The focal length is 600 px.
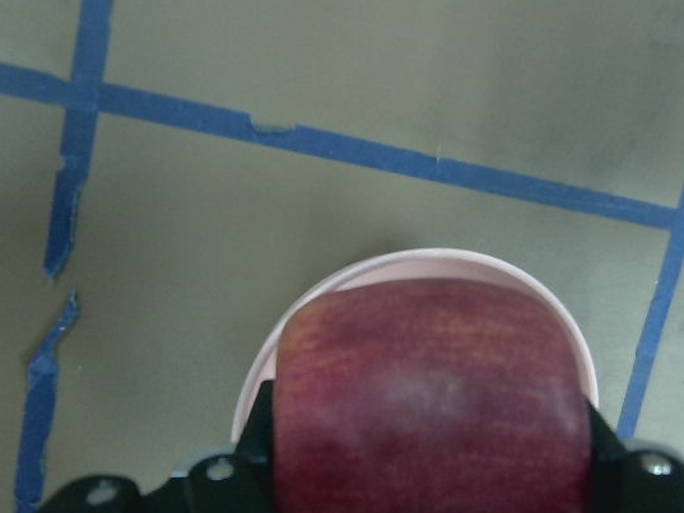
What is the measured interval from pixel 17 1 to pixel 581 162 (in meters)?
0.211

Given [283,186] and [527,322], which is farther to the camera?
[283,186]

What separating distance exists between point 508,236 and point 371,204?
2.32 inches

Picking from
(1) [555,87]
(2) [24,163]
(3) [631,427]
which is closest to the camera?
(2) [24,163]

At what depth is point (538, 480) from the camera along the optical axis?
11.0 centimetres

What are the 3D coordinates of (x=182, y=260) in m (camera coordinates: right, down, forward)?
(-0.057, 0.001, 0.218)

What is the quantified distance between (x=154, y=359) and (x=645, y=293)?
0.676 feet

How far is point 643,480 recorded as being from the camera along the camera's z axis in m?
0.100

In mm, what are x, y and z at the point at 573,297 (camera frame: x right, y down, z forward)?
(99, 17, 249)

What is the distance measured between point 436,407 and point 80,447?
0.535 ft

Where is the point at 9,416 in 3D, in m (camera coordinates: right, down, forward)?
(-0.118, 0.057, 0.216)

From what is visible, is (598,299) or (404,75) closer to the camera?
(404,75)

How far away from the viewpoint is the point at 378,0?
21.6 cm

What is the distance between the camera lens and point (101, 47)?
0.665 ft

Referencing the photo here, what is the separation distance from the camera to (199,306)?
0.222 m

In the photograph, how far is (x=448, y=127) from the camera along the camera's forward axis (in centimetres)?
22.8

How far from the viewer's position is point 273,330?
8.82 inches

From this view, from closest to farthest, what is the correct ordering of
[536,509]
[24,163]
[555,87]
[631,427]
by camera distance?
[536,509] → [24,163] → [555,87] → [631,427]

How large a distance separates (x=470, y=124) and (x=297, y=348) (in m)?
0.137

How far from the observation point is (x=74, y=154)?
0.677 ft

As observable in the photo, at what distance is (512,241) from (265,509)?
0.177 metres

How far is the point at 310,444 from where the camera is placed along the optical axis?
0.375 feet

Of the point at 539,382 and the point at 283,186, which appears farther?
the point at 283,186
